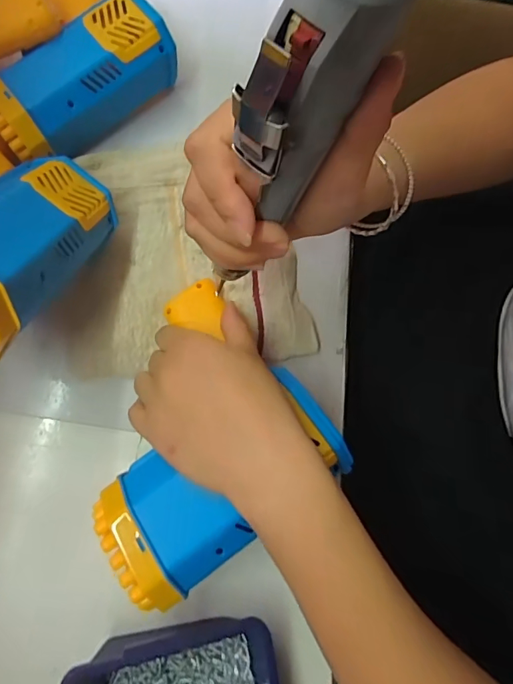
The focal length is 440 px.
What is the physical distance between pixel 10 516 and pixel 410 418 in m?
0.34

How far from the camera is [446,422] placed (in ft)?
1.39

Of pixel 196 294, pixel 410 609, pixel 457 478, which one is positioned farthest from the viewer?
pixel 457 478

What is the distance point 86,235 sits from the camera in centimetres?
26.2

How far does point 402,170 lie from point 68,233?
19.5cm

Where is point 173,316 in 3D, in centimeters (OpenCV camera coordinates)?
(-6.5, -2.3, 31.8)

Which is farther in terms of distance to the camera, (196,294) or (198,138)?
(196,294)

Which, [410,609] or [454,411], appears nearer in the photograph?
[410,609]

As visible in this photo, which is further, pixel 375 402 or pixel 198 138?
pixel 375 402

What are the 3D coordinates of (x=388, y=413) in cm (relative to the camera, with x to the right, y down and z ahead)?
(10.5, 5.2, 43.4)

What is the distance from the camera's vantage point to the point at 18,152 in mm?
279

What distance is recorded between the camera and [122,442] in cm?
33.9

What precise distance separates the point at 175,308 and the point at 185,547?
5.78 inches

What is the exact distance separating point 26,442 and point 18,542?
0.07 m

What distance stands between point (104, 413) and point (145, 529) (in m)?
0.10

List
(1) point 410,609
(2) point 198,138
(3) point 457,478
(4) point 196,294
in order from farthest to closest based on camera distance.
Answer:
(3) point 457,478, (4) point 196,294, (1) point 410,609, (2) point 198,138

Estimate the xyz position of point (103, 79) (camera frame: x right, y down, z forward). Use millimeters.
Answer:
(-114, -197, 282)

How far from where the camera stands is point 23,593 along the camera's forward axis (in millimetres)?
335

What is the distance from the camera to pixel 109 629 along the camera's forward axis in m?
0.34

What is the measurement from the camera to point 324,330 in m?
0.37

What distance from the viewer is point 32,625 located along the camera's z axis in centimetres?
33.5

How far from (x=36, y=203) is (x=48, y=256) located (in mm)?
39

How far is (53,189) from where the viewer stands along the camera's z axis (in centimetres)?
24.9
